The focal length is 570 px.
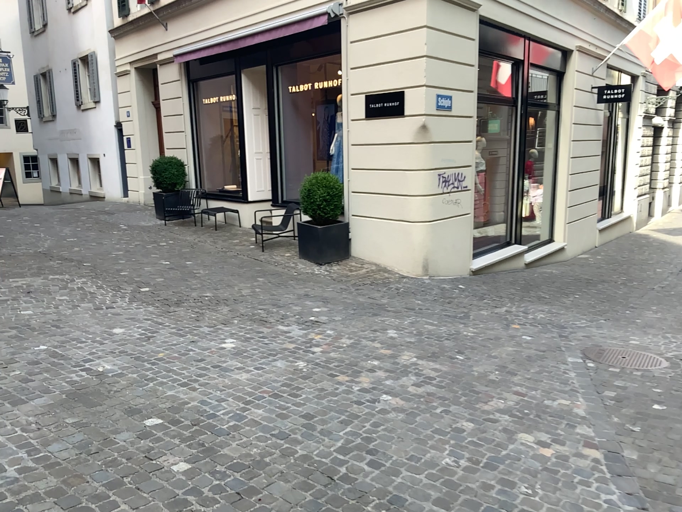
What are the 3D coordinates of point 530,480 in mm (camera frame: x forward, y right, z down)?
(2867, 981, 1125)

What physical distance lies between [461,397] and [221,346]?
79.0 inches

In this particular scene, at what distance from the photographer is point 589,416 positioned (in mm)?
3752

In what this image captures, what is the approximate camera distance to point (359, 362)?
4.55m

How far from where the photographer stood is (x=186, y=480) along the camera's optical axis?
105 inches

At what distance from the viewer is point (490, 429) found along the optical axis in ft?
11.3

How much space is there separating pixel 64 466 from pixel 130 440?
380mm

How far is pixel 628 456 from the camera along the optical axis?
125 inches

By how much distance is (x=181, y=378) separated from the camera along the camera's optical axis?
398 centimetres

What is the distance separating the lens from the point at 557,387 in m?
4.32

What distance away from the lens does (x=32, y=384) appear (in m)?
3.71

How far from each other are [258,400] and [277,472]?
919 millimetres

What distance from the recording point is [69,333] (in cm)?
486

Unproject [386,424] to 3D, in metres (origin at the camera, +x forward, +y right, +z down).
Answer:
(3.43, 0.31, 1.01)

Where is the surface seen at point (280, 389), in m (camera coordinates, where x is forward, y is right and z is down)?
(3.88, -0.38, 0.91)
